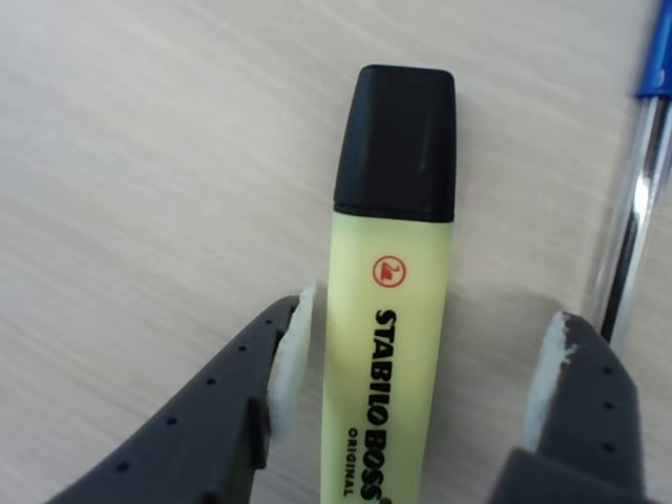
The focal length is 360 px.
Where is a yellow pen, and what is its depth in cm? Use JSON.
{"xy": [395, 184], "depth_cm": 10.0}
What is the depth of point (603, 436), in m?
0.069
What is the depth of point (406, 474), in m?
0.114
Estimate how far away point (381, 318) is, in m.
0.106
